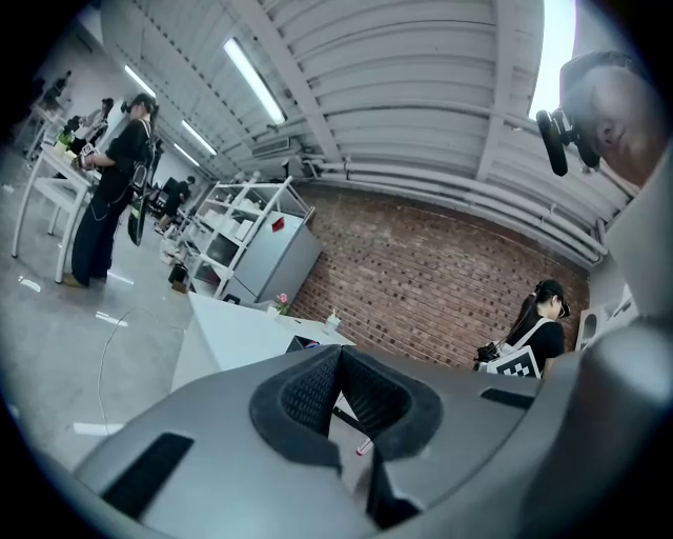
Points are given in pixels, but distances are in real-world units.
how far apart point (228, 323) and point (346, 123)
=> Somewhere around 2.45 m.
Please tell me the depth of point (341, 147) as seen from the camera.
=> Roughly 2.10 m from the viewpoint.
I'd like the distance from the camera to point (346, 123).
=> About 1.66 m.
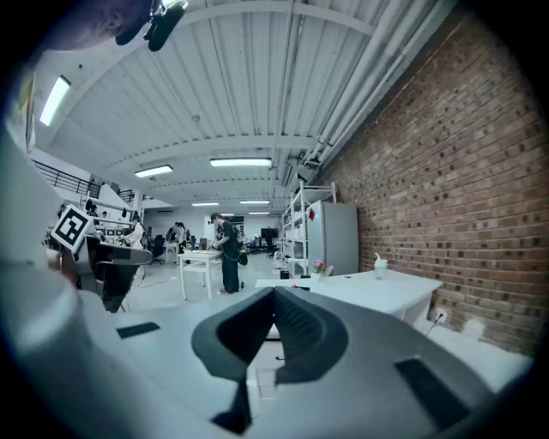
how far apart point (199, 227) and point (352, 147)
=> Somewhere around 5.02 m.
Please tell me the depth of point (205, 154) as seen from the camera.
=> Roughly 2.55 m from the viewpoint.
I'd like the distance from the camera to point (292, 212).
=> About 3.02 m.
